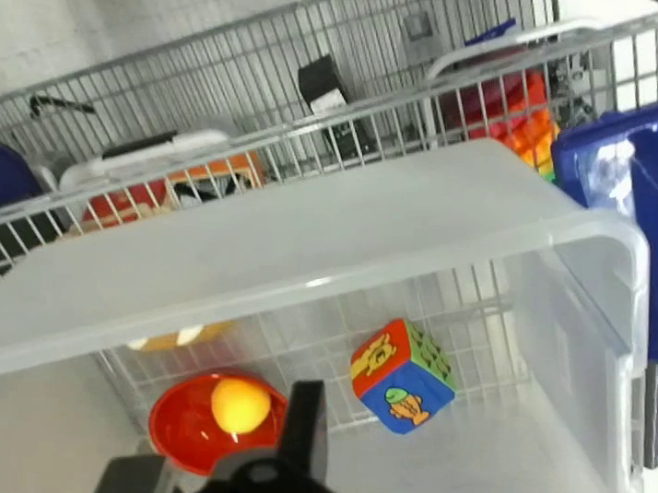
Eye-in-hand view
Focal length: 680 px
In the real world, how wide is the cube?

109 millimetres

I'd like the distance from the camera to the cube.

683 millimetres

